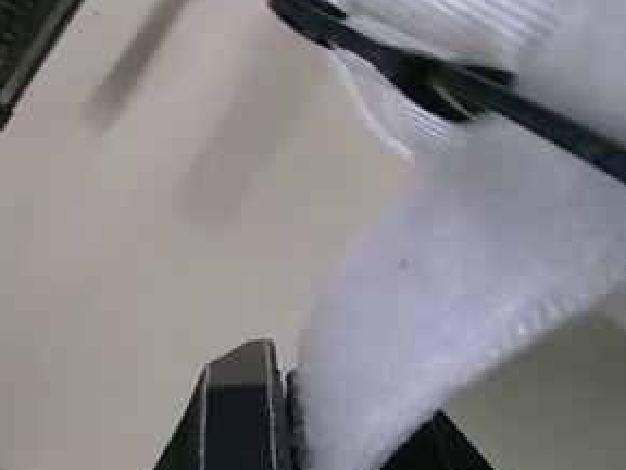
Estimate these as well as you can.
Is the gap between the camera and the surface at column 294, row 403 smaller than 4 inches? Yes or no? Yes
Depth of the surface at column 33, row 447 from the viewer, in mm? About 182 millimetres
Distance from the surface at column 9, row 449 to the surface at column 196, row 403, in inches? About 5.1 inches
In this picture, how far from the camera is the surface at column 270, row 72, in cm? About 18.2 centimetres
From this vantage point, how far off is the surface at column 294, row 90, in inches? About 7.0 inches
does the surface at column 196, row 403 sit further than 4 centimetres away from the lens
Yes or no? Yes
